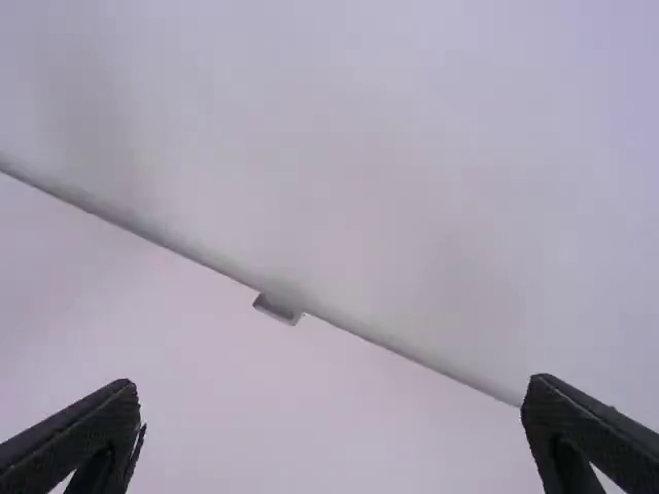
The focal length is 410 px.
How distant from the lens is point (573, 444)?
7.6cm

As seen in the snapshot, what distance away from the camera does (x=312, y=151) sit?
0.454 metres

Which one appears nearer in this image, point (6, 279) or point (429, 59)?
point (429, 59)

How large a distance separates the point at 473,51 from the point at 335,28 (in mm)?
128

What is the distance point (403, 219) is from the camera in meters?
0.461

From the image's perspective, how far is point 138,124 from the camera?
513 mm

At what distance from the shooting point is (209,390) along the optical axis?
0.443m

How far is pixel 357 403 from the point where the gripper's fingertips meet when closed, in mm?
411

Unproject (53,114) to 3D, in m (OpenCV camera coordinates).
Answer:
(-0.384, -0.190, 0.552)

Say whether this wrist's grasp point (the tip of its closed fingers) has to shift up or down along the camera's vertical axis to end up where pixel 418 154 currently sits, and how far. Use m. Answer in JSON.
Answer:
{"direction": "up", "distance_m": 0.134}

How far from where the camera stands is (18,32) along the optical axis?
499 mm

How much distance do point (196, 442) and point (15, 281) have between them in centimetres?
30.0

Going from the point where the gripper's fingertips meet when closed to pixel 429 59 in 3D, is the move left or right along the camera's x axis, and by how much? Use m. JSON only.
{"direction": "right", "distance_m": 0.089}

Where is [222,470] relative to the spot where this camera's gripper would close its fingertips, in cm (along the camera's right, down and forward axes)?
(-10.4, 17.6, 29.0)

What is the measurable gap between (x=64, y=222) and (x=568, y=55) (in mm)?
638

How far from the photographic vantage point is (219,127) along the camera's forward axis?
477 millimetres

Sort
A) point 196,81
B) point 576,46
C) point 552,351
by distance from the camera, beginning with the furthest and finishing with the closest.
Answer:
point 552,351
point 196,81
point 576,46

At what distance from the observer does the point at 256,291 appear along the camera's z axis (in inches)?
22.47

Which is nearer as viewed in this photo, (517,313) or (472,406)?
(517,313)

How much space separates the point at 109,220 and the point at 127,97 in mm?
217

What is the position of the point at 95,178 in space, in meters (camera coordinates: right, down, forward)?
(-0.349, -0.108, 0.593)

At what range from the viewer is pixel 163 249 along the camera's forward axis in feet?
1.914

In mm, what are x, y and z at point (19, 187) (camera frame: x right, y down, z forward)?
(-469, -96, 601)

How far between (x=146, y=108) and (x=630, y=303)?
1.959 ft

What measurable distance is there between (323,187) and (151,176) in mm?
253

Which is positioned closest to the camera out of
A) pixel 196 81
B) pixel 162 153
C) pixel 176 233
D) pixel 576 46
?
pixel 576 46

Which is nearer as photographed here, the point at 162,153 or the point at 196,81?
the point at 196,81
